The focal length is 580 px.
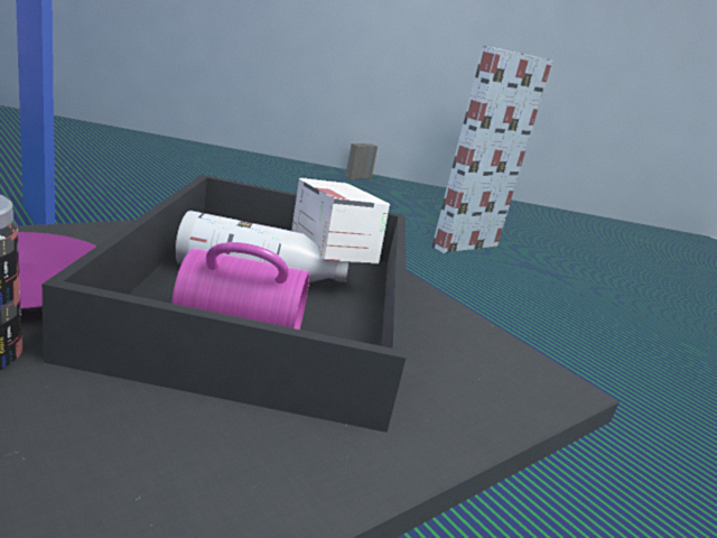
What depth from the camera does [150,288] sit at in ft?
2.127

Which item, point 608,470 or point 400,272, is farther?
point 608,470

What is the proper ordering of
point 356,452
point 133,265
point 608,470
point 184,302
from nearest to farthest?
1. point 356,452
2. point 184,302
3. point 133,265
4. point 608,470

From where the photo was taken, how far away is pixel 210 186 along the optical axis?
2.737 feet

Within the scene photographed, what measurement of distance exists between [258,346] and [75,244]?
327 mm

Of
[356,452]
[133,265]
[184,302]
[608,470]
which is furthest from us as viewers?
[608,470]

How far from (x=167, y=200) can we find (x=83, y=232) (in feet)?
0.458

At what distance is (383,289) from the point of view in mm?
765

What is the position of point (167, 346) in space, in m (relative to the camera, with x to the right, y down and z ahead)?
(-0.158, 0.065, 0.483)

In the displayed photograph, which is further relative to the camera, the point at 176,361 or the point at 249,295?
the point at 249,295

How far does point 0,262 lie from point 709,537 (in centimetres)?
163.7

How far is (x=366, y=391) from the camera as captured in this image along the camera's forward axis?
1.591 feet

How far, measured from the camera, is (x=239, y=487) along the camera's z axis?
0.412 m

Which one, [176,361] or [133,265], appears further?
[133,265]

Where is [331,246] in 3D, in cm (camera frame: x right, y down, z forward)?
(-3.2, -2.7, 67.9)

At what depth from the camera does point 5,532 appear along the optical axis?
345 mm

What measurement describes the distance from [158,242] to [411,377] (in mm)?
336

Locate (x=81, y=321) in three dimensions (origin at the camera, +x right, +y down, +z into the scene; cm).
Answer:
(-22.8, 4.3, 48.0)

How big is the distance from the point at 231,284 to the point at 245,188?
12.70 inches

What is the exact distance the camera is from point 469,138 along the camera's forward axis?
9.064ft

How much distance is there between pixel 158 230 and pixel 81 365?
0.222m

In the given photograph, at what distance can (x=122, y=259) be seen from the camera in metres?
0.593

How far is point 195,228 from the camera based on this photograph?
682mm
